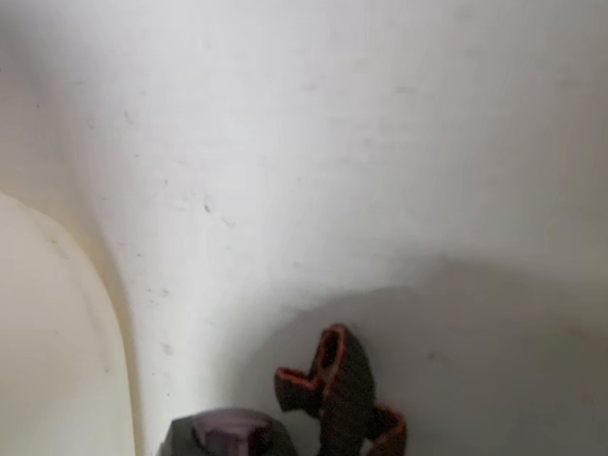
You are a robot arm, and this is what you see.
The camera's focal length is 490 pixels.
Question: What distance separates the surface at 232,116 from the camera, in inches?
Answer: 3.9 inches

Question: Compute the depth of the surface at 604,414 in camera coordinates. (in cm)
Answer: 7.7 centimeters

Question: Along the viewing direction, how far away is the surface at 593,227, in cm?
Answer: 7.1 centimeters

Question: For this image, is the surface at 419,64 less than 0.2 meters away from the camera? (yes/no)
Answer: yes

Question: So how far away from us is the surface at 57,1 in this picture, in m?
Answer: 0.121 meters

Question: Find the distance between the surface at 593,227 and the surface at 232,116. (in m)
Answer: 0.062 meters

